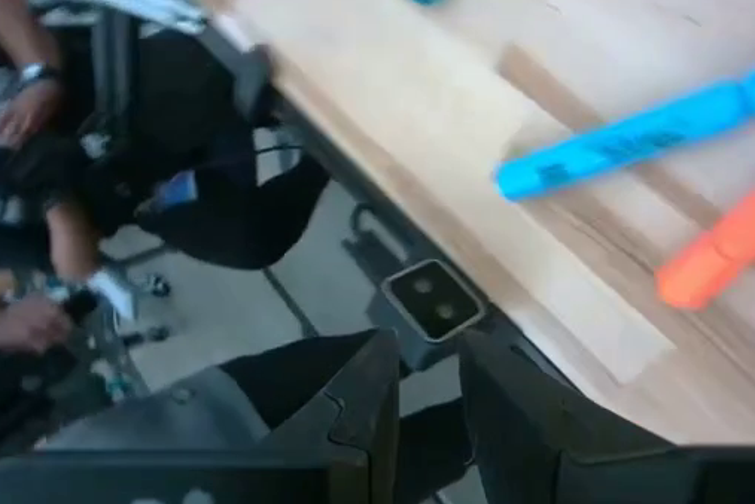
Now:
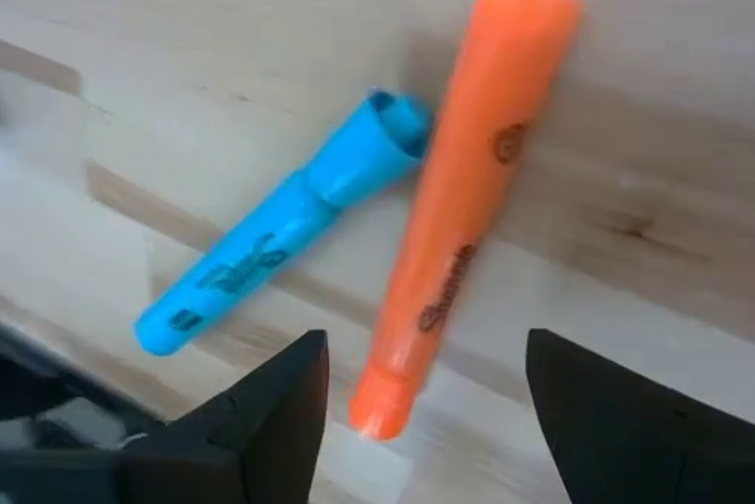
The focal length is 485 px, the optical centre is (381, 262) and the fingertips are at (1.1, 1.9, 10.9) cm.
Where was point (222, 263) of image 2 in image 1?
[621, 139]
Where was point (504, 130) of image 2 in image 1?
out of view
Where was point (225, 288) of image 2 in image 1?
[607, 155]
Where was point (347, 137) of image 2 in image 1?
out of view
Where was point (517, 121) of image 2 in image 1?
out of view
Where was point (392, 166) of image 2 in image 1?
out of view
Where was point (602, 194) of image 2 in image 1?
out of view
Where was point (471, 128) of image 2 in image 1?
out of view
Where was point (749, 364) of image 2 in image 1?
out of view
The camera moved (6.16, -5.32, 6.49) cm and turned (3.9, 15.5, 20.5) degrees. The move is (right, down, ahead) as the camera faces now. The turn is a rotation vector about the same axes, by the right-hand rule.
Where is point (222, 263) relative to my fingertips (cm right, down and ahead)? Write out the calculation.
In image 1: (621, 139)
Lens distortion: small
With the camera's turn undone = (621, 139) rotated by (-3.9, -15.5, -20.5) degrees = (428, 134)
Shift in x = 428 - 222 = 206 px
Pixels from centre = 428 - 381 = 47 px
Depth = (focal length * move right - pixels from centre * move ahead) / shift = (485 * 6.16 - 47 * 6.49) / 206 = (2987.6 - 305.03) / 206 = 2682.57 / 206 = 13.0 cm
Right of the camera = (x - centre x) * depth / focal length = (222 - 381) * 13.0 / 485 = -4.3 cm
Down from the camera = (y - centre y) * depth / focal length = (263 - 262) * 13.0 / 485 = 0.0 cm
From the fingertips = (right, down, depth) - fingertips = (-4.3, 0.0, 13.0) - (1.1, 1.9, 10.9) = (-5.4, -1.9, 2.1) cm
Between the fingers? no
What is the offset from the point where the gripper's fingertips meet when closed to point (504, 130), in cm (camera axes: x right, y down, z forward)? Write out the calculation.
In image 1: out of view, so can't triangulate
Depth by eye ≈ 9.2 cm
Right of the camera = (x - centre x) * depth / focal length = (504 - 381) * 9.2 / 485 = 2.3 cm
Down from the camera = (y - centre y) * depth / focal length = (130 - 262) * 9.2 / 485 = -2.5 cm
From the fingertips = (right, down, depth) - fingertips = (2.3, -2.5, 9.2) - (1.1, 1.9, 10.9) = (1.2, -4.4, -1.7) cm
Between the fingers? no
